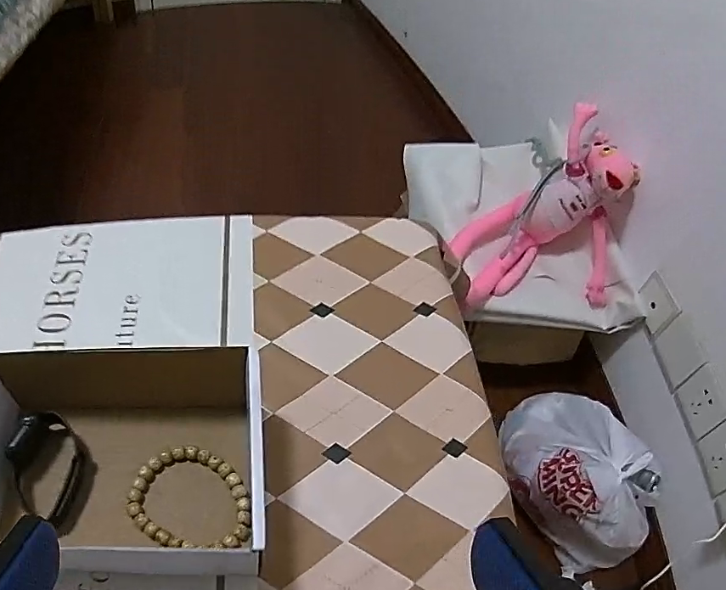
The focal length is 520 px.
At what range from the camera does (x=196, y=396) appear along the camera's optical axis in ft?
1.052

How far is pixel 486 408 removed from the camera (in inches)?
14.73

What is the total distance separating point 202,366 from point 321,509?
0.116 metres

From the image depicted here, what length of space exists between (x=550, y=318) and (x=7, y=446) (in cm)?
75.0

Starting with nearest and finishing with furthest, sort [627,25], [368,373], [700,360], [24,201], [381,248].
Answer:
1. [368,373]
2. [381,248]
3. [700,360]
4. [627,25]
5. [24,201]

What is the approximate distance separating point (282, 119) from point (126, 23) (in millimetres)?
1117

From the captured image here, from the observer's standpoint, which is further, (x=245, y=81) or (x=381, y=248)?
(x=245, y=81)

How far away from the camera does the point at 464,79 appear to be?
4.325 feet

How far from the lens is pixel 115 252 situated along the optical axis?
0.416 metres

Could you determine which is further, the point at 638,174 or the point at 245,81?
the point at 245,81

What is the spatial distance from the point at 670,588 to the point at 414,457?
666mm

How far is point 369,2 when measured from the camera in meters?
1.940

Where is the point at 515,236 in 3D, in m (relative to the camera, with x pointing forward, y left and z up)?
(0.832, -0.251, 0.100)

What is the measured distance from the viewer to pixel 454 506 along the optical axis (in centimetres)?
31.9

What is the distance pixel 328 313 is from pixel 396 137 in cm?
114.6

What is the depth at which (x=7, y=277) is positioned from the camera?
0.381 metres

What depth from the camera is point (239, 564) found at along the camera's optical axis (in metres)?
0.239

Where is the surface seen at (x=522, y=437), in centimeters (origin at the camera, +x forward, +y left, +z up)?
(77.4, -25.6, -21.2)

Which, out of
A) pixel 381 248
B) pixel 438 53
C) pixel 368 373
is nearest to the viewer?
pixel 368 373

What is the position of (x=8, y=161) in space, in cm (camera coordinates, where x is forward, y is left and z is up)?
(117.6, 94.7, 41.1)

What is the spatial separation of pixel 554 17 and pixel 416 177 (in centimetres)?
45.2

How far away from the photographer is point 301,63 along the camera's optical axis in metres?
1.697

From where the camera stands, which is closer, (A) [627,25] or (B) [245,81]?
(A) [627,25]
